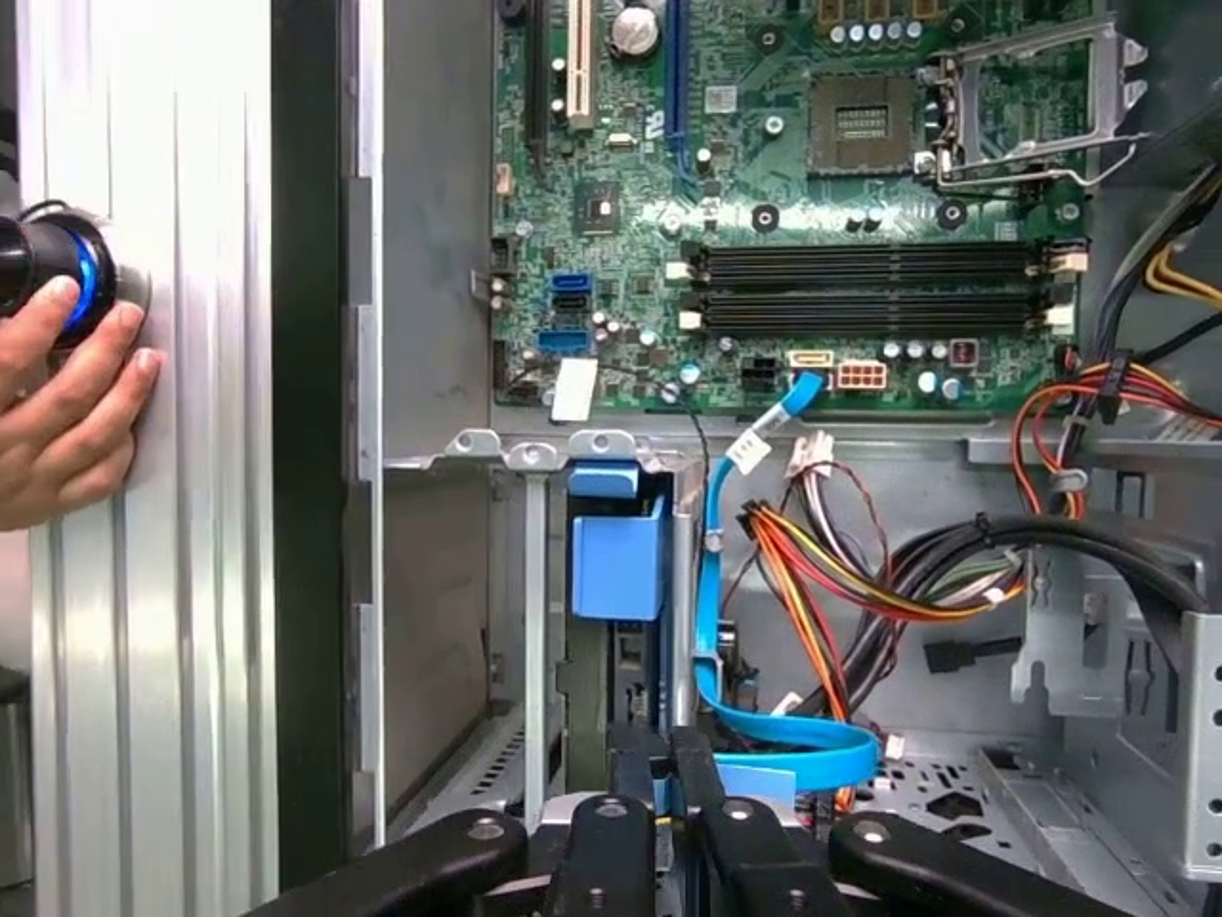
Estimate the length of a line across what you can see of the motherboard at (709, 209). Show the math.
Actual size ≈ 24.6 cm
Opposite edges: (495, 209), (1087, 209)
Size in the image = 1087 - 495 = 592 px
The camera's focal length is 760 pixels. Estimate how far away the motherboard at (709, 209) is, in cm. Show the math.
Distance = focal length × actual size / size in the image = 760 × 24.6 / 592 = 31.6 cm
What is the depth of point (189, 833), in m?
0.400
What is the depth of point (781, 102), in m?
0.317
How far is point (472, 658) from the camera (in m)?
0.328
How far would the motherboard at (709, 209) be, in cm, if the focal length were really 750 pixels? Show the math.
Distance = focal length × actual size / size in the image = 750 × 24.6 / 592 = 31.2 cm
